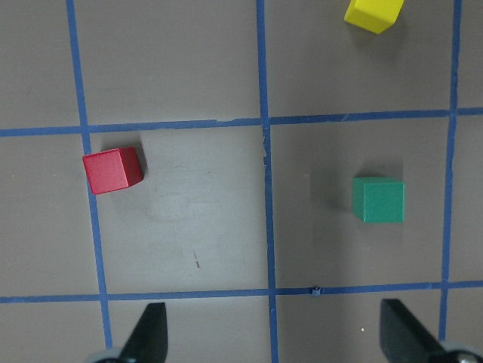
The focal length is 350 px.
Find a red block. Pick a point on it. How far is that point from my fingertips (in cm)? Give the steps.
Where the fingertips would meet: at (270, 308), depth: about 16.0 cm
Red block: at (113, 169), depth: about 41.9 cm
Forward = object depth - fingertip depth = 41.9 - 16.0 = 25.9 cm
Right of the fingertips: about -16.8 cm
Down from the fingertips: about -7.3 cm
Distance = sqrt(forward^2 + right^2 + down^2) = sqrt(25.9^2 + (-16.8)^2 + (-7.3)^2) = 31.7 cm
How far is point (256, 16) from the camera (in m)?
0.438
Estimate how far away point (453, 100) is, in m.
0.449
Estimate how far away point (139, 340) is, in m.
0.116
